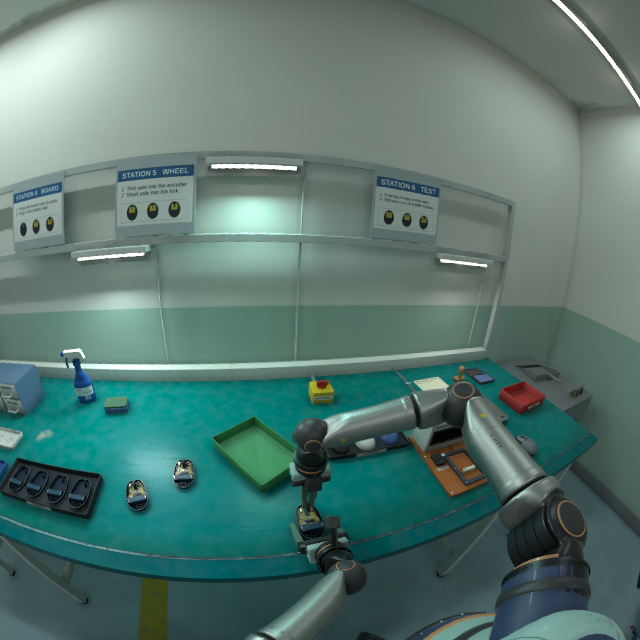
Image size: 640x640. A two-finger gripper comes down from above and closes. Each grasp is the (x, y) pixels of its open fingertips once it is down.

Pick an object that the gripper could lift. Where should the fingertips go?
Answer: [[168, 478], [199, 473]]

